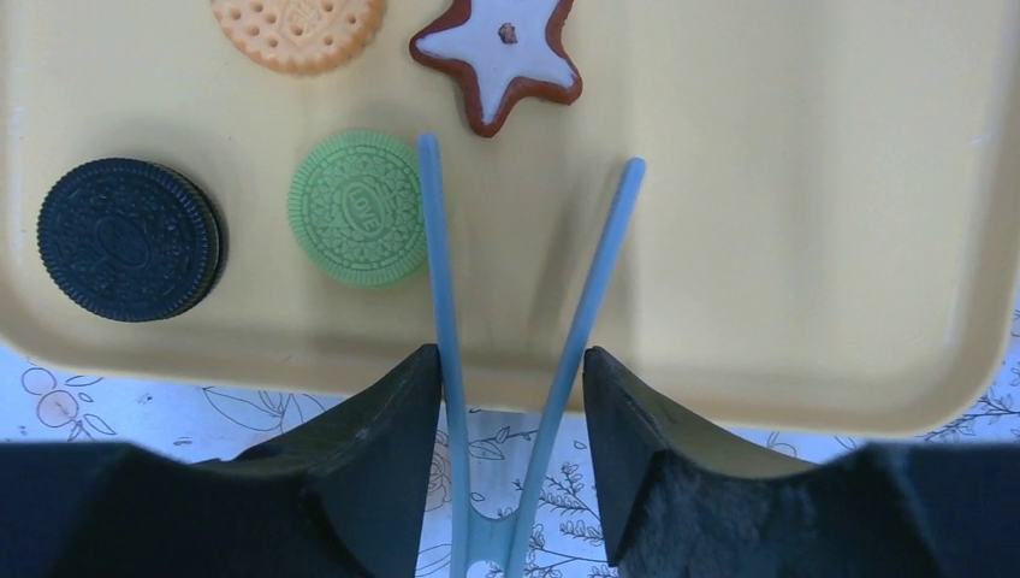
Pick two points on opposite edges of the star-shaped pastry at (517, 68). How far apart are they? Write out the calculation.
True span: about 4.1 cm
Edges: (432, 68), (575, 68)
Span in the image = 575 - 432 = 143 px
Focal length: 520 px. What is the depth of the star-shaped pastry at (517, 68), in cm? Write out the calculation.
Depth = focal length * true span / span in the image = 520 * 4.1 / 143 = 14.9 cm
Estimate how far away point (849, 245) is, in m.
0.164
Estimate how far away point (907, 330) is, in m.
0.167
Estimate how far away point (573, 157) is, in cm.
15.7
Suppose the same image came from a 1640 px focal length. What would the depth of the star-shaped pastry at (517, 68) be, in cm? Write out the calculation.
Depth = focal length * true span / span in the image = 1640 * 4.1 / 143 = 47.0 cm
